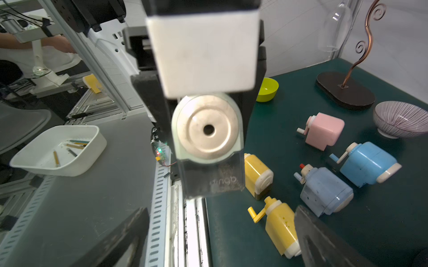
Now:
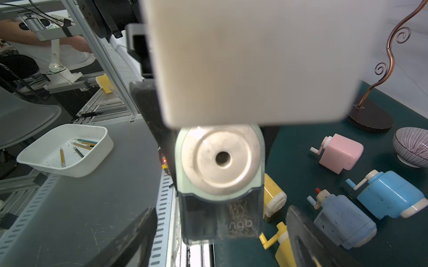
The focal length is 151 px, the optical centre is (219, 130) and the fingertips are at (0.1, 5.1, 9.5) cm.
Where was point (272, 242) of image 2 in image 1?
[261, 215]
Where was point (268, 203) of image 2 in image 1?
[256, 180]
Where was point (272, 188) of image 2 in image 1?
[259, 166]
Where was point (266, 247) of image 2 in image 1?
[256, 220]
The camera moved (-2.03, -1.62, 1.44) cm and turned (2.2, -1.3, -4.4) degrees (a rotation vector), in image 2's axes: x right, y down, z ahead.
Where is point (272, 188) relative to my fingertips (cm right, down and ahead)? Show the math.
In image 1: (259, 166)
Lens distortion: small
With the camera's turn undone = (259, 166) rotated by (-2.2, 1.3, 4.4) degrees = (260, 176)
Parallax in x = 260 − 272 = -12 px
Pixels from centre = 260 − 219 = 41 px
Depth = (focal length × move right − pixels from centre × move ahead) ÷ parallax = (151 × (-2.03) − 41 × 1.44) ÷ (-12) = (-306.53 − 59.04) ÷ (-12) = -365.57 ÷ (-12) = 30.5 cm
Right of the camera ≈ 10.7 cm
Down from the camera ≈ 11.0 cm
Offset = (right, down, depth) − fingertips = (10.7, 11.0, 30.5) − (0.1, 5.1, 9.5) = (10.6, 5.9, 21.0) cm
Is that point where the fingertips would close? no
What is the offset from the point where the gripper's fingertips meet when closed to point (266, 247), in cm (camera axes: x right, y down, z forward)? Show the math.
In image 1: (256, 220)
Lens distortion: small, but non-square pixels can throw off triangulation
Depth ≈ 28.1 cm
Right of the camera ≈ 8.8 cm
Down from the camera ≈ 20.5 cm
Offset = (right, down, depth) − fingertips = (8.8, 20.5, 28.1) − (0.1, 5.1, 9.5) = (8.7, 15.4, 18.6) cm
Is that point where the fingertips would close? no
